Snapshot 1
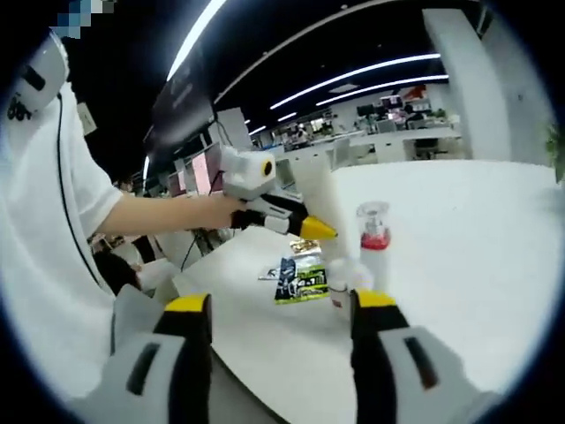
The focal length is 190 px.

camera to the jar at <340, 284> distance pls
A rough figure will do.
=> 20 centimetres
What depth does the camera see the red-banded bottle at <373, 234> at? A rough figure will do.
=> 20 centimetres
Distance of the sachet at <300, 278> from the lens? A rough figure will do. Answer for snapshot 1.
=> 37 centimetres
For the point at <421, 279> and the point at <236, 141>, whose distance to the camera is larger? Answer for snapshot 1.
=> the point at <236, 141>
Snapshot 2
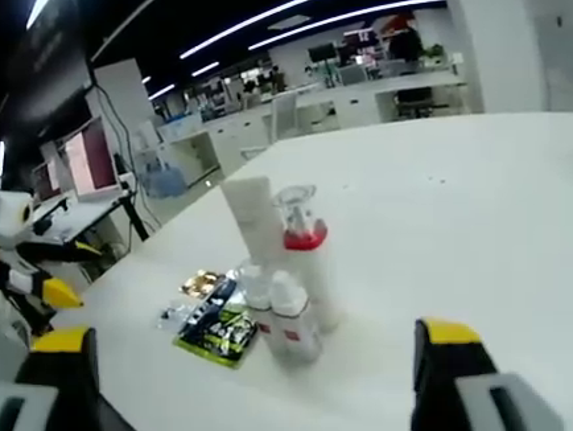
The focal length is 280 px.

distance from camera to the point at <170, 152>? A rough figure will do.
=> 348 centimetres
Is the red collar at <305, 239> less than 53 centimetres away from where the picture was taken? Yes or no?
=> yes
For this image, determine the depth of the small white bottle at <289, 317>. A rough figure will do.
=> 23 centimetres
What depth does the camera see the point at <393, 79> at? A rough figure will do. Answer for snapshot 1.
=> 384 centimetres
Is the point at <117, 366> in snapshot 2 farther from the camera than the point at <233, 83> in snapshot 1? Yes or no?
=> no
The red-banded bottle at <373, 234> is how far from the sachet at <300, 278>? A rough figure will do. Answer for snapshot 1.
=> 21 centimetres
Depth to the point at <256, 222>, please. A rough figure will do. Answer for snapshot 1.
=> 27 centimetres
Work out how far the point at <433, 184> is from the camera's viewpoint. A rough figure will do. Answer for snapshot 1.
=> 52 centimetres
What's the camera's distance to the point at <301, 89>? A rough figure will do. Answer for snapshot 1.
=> 441 centimetres
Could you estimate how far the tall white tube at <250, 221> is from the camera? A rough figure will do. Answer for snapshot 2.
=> 27 centimetres
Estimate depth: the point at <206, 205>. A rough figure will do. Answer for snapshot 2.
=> 79 centimetres
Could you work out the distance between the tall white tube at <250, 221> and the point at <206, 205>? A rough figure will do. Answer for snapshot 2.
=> 56 centimetres
